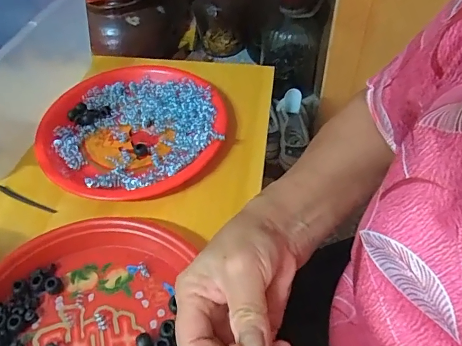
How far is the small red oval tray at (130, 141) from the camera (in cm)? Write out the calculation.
Edge pixels: (35, 133), (227, 132)
Real size ≈ 23.9 cm
Size in pixels = √((227 − 35)² + (133 − 132)²) = 192 px
Focal length ≈ 400 px
Depth = focal length × real size / size in pixels = 400 × 23.9 / 192 = 49.8 cm
